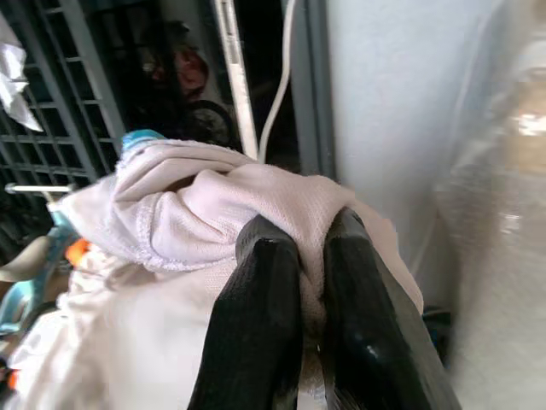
Q: Can you tell how far the point at (99, 38) is from the camera? Reply in plain English.
A: The point at (99, 38) appears at a camera distance of 105.1 centimeters.
Q: Seen from the camera, which is farther off, the point at (71, 31) or the point at (464, 354)? Reply in plain English.
A: Of the pair the point at (71, 31) and the point at (464, 354), the one farther out is the point at (71, 31).
Q: Distance from camera: which is greater, the point at (288, 246) or the point at (82, 127)? Reply in plain English.
A: Comparing the point at (82, 127) and the point at (288, 246), the more distant object is the point at (82, 127).
